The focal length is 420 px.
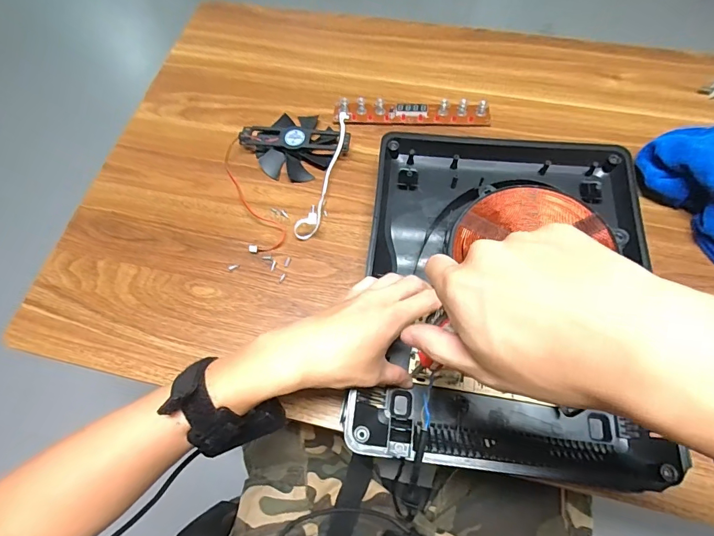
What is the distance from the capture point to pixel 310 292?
1.525ft

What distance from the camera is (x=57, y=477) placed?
272 mm

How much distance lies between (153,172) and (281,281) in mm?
240

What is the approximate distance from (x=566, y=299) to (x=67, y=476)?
318 mm

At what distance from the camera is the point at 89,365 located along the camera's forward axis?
17.66 inches

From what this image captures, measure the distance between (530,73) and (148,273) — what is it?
1.895 feet

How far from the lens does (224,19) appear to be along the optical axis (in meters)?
0.668

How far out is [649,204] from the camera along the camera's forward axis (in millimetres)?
495

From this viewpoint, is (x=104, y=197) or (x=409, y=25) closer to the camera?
(x=104, y=197)

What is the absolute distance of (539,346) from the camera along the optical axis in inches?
7.04

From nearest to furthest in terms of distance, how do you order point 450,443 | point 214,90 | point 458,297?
point 458,297
point 450,443
point 214,90

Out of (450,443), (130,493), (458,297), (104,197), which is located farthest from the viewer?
(104,197)

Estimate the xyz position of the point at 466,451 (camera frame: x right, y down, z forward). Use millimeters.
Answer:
(99, 167, 378)

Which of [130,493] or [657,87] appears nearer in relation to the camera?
[130,493]

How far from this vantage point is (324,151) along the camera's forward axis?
543 mm

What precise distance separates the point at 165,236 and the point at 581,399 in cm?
47.0

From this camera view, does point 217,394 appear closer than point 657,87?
Yes

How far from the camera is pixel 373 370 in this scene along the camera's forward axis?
344mm

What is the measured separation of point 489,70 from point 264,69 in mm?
329

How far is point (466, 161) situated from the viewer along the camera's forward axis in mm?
498

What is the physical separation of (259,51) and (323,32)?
106mm

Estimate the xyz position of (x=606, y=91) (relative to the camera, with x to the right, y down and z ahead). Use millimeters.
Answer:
(346, -244, 575)

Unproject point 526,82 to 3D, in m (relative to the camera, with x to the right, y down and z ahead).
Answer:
(0.240, -0.262, 0.589)
